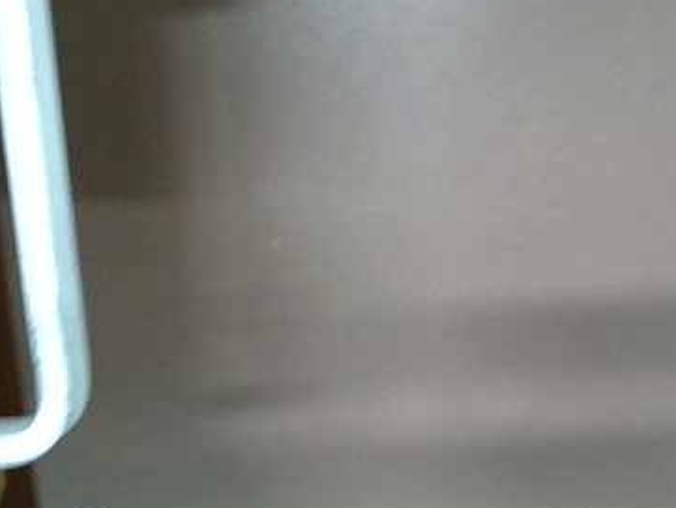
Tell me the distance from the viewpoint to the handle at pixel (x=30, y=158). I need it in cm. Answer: 16.6 cm.
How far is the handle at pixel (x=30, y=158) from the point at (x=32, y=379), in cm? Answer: 5.8 cm.
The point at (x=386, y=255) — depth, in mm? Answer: 309 mm.
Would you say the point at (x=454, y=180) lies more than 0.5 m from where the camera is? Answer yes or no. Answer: No.
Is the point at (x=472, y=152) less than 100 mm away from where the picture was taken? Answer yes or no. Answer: No.
